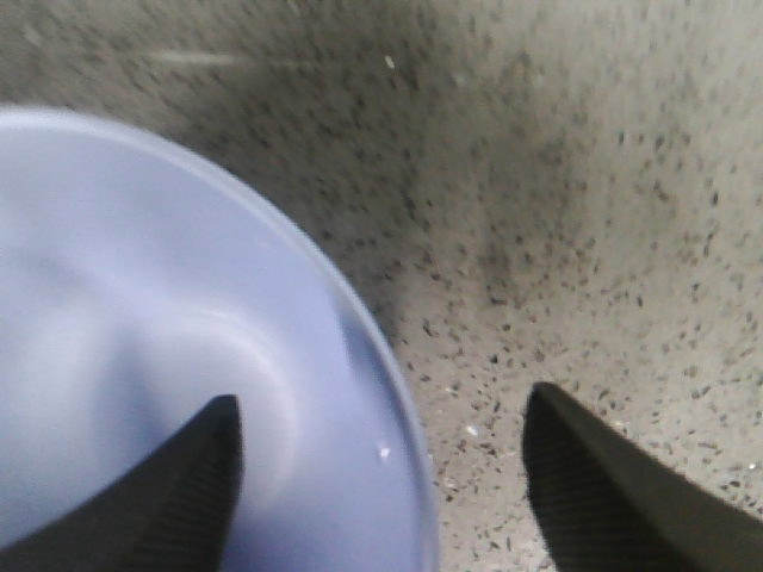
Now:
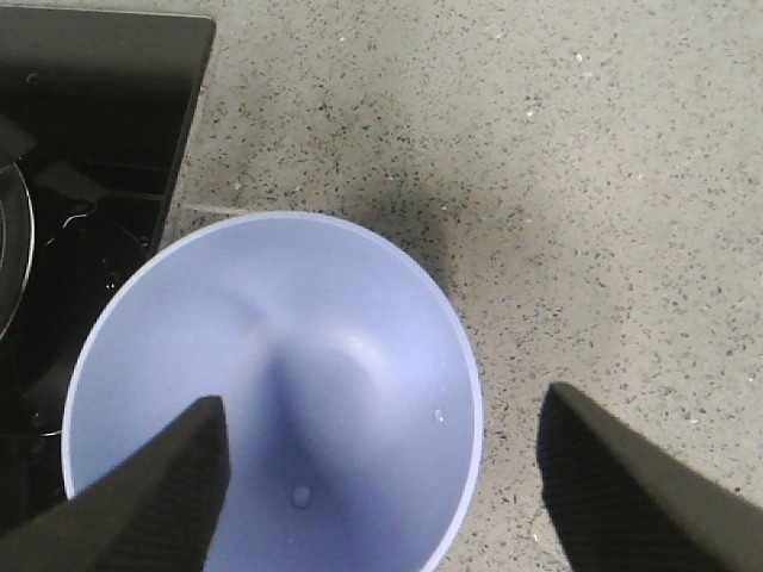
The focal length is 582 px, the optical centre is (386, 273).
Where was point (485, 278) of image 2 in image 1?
[463, 191]
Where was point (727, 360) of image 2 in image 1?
out of view
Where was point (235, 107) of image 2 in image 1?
out of view
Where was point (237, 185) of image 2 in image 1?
[29, 34]
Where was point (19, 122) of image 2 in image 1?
out of view
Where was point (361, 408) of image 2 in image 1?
[259, 425]
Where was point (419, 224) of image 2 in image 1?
[346, 95]
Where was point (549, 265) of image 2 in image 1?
[572, 163]
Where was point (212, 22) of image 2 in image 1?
out of view
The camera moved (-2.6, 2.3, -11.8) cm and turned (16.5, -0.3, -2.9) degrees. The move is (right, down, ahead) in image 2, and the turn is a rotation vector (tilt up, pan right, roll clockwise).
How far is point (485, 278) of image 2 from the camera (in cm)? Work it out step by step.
Same point in image 1: (463, 191)
Lens distortion: small
Corrected for the turn = (463, 191) rotated by (-16.5, 0.3, 2.9) degrees = (466, 364)
Parallax in y = 364 - 278 = 86 px
Pixels from centre = 364 - 273 = 91 px
Depth = (focal length · move down - pixels from centre · move ahead) / parallax = (582 · 2.3 - 91 · (-11.8)) / 86 = (1338.6 - (-1073.8)) / 86 = 2412.4 / 86 = 28.1 cm
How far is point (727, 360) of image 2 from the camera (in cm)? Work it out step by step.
Same point in image 1: out of view, so can't triangulate
Depth by eye ≈ 25.7 cm
